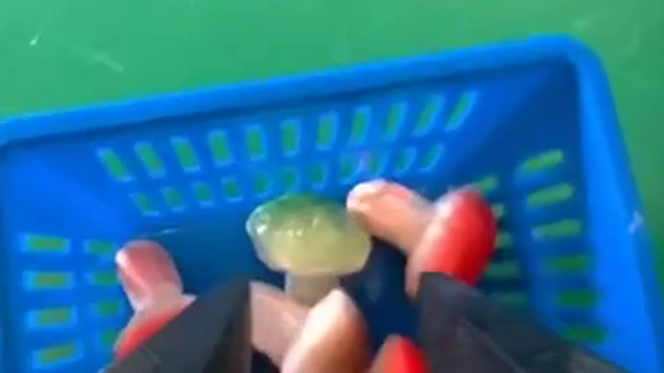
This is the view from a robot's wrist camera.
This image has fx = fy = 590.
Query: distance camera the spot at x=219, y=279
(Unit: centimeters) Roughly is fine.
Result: 15 cm
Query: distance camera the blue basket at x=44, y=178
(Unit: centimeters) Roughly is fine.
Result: 10 cm
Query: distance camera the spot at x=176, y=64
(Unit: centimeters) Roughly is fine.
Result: 16 cm
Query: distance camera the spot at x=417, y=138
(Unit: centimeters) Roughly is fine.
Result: 13 cm
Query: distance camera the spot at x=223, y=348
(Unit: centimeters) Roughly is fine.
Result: 7 cm
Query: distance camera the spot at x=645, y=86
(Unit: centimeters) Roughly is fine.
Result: 18 cm
